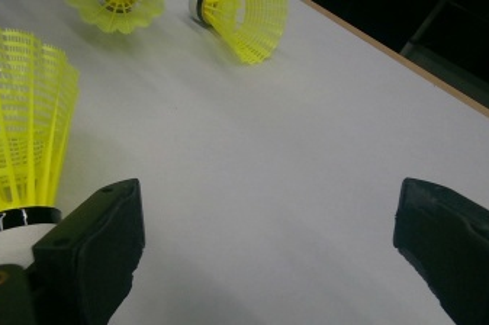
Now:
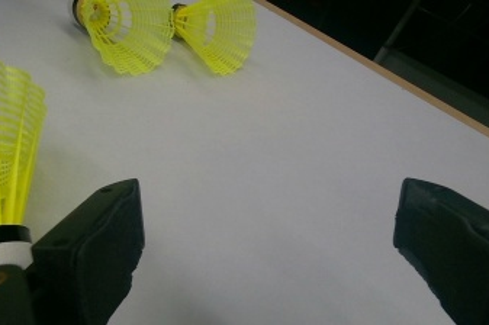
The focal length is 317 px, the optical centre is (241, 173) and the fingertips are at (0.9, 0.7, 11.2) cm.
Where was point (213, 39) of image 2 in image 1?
[242, 26]
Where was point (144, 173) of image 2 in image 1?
[171, 161]
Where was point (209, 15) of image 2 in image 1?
[239, 1]
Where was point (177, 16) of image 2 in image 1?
[207, 2]
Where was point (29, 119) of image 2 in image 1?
[63, 100]
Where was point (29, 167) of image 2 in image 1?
[62, 149]
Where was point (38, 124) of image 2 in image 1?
[71, 105]
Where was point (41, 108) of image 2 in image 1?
[74, 89]
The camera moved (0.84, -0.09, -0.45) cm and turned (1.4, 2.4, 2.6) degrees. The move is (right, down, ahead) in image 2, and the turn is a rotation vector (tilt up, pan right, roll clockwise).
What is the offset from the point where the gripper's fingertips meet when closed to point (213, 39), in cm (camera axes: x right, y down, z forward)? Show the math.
Same point in image 1: (242, 26)
Lens distortion: small
With the camera's turn undone = (242, 26) rotated by (-1.4, -2.4, -2.6) degrees = (222, 36)
Shift in x = 222 - 213 = 9 px, too small to triangulate
Depth by eye ≈ 26.8 cm
Right of the camera ≈ -2.4 cm
Down from the camera ≈ -11.5 cm
Offset = (right, down, depth) - fingertips = (-2.4, -11.5, 26.8) - (0.9, 0.7, 11.2) = (-3.3, -12.2, 15.6) cm
Would the fingertips close on that exact spot? no
